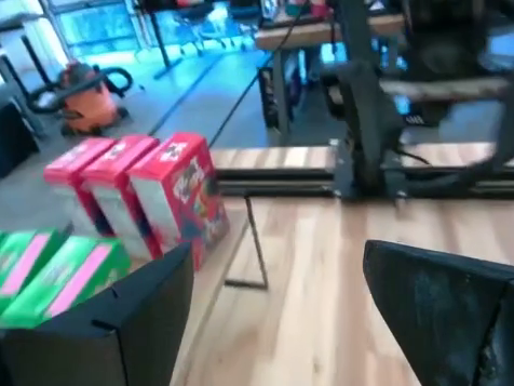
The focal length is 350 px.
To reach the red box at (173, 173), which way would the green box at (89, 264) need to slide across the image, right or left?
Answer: right
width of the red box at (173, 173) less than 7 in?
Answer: yes
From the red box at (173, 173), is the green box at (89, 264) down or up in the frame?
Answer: down
